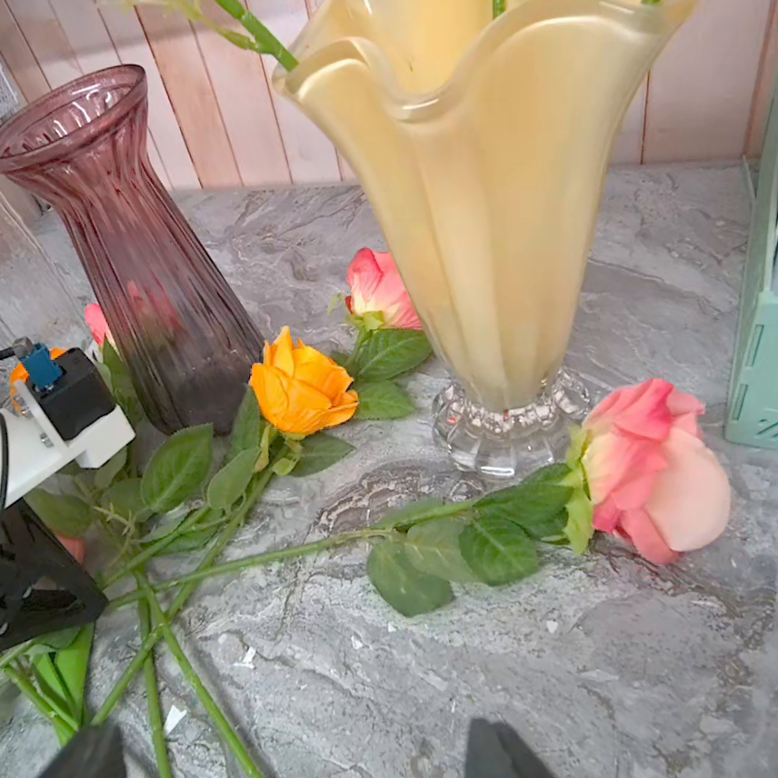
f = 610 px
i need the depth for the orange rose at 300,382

37.2 centimeters

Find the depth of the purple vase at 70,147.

30.8 centimeters

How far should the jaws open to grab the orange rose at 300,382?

6.4 centimeters

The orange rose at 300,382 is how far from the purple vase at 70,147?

17.1 centimeters

